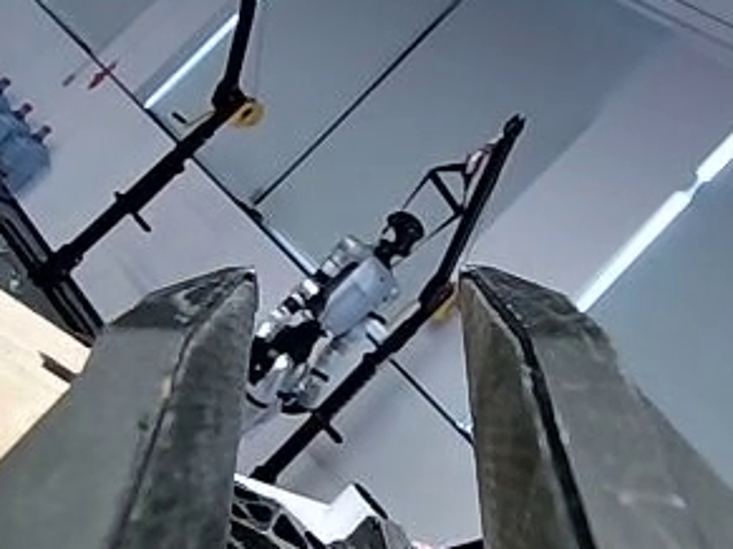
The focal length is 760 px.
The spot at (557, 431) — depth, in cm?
About 6.5 cm

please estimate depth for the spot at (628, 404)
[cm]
About 6.8 cm

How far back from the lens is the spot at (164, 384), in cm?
About 7.0 cm

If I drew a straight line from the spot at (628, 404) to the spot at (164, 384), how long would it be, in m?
About 0.041 m

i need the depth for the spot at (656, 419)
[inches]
About 2.6 in

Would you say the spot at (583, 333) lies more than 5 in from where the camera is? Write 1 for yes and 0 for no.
0

